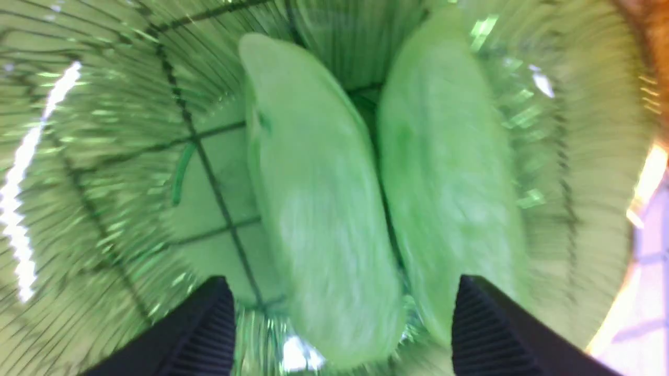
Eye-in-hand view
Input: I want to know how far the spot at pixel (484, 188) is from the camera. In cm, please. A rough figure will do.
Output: 15 centimeters.
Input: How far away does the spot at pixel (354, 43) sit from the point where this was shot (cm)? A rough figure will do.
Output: 17 centimeters.
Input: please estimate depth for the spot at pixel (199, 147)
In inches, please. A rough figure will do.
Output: 7 inches.
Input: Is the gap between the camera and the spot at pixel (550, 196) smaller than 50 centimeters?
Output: Yes.
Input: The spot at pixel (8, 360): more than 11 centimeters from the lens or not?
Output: Yes.
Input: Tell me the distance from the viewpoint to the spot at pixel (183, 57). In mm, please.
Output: 162 millimeters.
